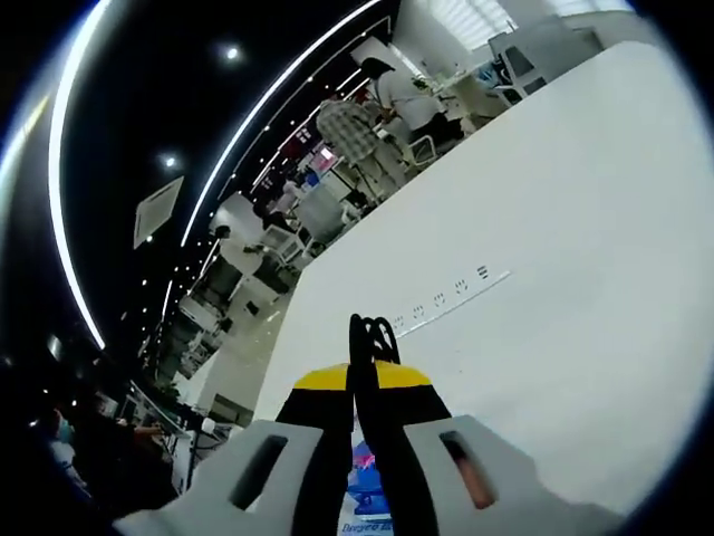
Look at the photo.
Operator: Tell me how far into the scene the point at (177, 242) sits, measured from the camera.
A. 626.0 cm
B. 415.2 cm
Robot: B.
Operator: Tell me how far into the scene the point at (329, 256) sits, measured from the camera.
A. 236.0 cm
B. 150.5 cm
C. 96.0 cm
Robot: C.
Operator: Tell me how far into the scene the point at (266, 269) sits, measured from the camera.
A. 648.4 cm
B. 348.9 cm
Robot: B.
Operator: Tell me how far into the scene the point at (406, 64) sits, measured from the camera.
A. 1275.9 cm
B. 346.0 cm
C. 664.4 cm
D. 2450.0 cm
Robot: B.
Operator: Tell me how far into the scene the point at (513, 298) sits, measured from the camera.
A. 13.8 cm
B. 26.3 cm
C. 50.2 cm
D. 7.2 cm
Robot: B.
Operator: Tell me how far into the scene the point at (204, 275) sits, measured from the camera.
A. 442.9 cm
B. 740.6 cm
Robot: A.
